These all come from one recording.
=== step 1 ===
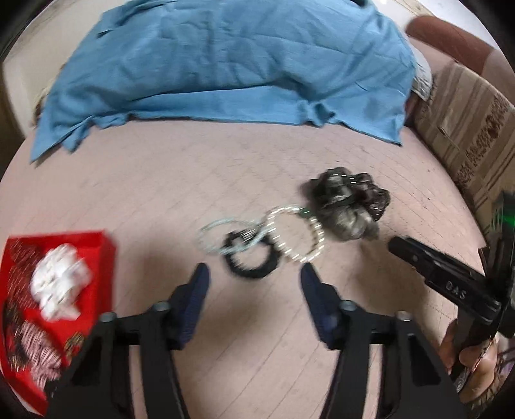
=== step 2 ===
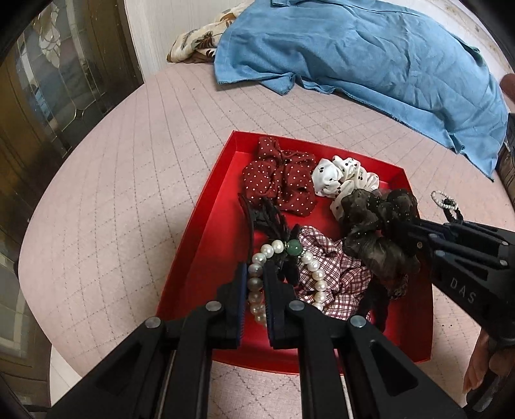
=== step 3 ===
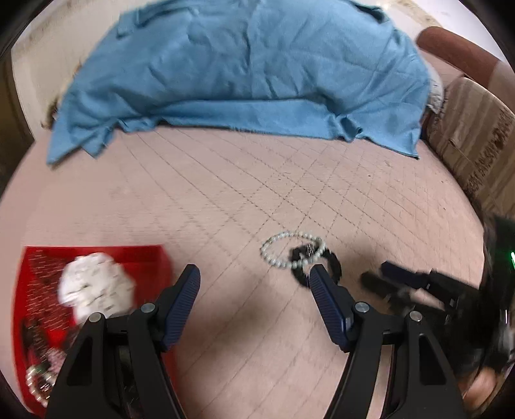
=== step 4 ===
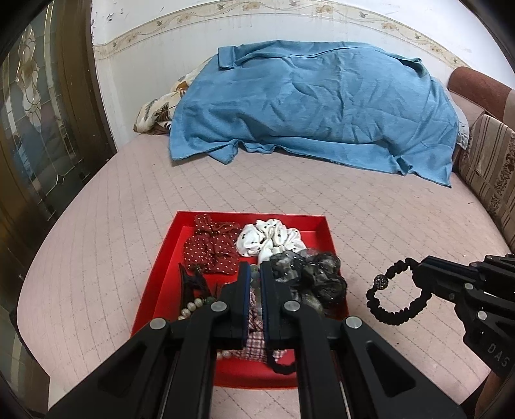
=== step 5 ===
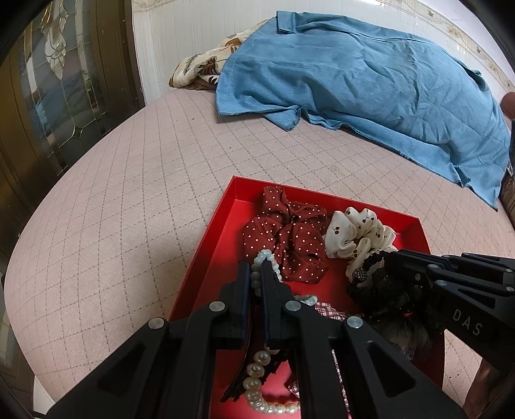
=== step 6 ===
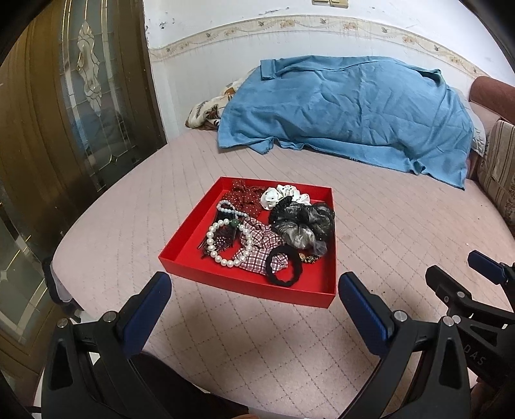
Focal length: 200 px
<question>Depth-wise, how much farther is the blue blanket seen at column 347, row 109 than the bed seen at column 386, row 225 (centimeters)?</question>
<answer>18.3</answer>
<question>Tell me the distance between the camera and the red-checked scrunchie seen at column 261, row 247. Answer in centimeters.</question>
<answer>27.2</answer>
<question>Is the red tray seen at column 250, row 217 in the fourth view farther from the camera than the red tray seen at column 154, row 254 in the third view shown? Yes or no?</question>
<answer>Yes</answer>
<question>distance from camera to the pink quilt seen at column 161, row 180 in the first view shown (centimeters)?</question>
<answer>23.3</answer>
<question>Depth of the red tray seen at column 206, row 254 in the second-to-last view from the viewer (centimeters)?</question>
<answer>16.3</answer>
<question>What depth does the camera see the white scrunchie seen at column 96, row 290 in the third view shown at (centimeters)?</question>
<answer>12.8</answer>
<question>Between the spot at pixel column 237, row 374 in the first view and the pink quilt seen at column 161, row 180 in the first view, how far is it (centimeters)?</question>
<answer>23.5</answer>
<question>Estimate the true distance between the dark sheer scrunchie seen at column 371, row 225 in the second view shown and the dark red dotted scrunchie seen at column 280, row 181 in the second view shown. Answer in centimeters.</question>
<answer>9.9</answer>
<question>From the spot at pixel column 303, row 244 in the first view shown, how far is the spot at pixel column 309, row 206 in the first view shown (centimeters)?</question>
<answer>5.1</answer>
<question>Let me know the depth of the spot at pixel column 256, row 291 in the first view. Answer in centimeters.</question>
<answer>17.3</answer>
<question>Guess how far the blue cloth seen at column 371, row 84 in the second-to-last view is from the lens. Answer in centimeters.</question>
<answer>31.7</answer>
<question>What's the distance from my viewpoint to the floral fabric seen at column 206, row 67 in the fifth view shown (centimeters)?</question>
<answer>43.4</answer>
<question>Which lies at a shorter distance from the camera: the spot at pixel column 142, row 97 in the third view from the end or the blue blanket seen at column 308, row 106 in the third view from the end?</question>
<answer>blue blanket seen at column 308, row 106 in the third view from the end</answer>
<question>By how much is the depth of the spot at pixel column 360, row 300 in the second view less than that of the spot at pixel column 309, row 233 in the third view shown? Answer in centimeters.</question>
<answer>9.5</answer>
